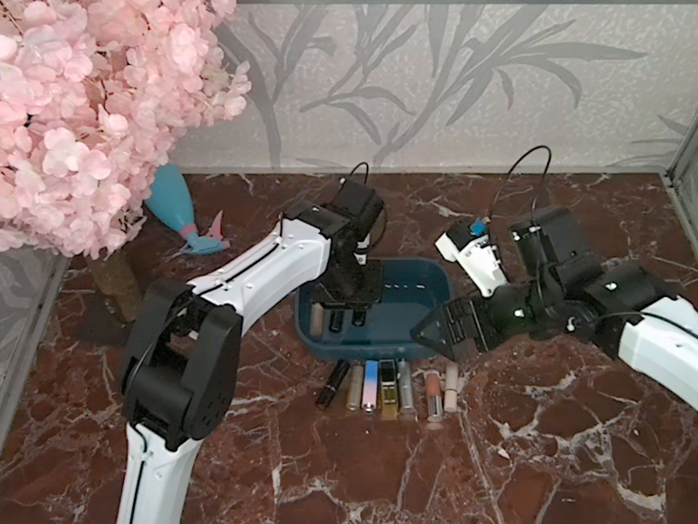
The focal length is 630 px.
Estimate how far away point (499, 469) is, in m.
0.87
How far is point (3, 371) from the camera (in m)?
1.01
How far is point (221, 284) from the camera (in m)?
0.59
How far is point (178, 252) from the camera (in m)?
1.11
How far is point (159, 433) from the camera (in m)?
0.58
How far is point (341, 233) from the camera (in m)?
0.72
